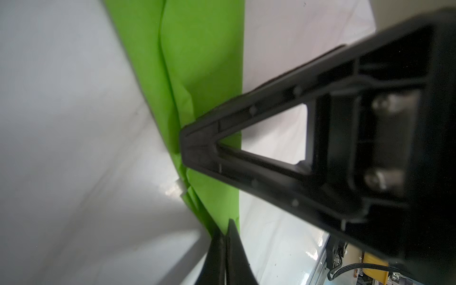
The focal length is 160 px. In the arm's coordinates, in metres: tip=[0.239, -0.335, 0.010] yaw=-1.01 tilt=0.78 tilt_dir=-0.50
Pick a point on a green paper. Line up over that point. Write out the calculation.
Green paper: pixel (182, 38)
Spot straight below the gripper: (217, 225)
Offset right in the picture: about -0.025 m
Offset up in the picture: about 0.091 m
Picture right, in the arm's axes = (cos(yaw), sin(yaw)) = (cos(-1.01), sin(-1.01)) = (0.532, -0.847)
Picture up, in the arm's axes = (-sin(yaw), cos(yaw)) = (0.847, 0.532)
Move = offset right * picture right + offset up * picture up = -0.025 * (0.532, -0.847) + 0.091 * (0.847, 0.532) = (0.064, 0.070) m
Target = tip + move = (0.239, -0.335) + (0.064, 0.070) = (0.303, -0.265) m
Length of the move = sqrt(0.064^2 + 0.070^2) = 0.095 m
Lined up already (within 0.02 m)? 0.095 >= 0.02, so no
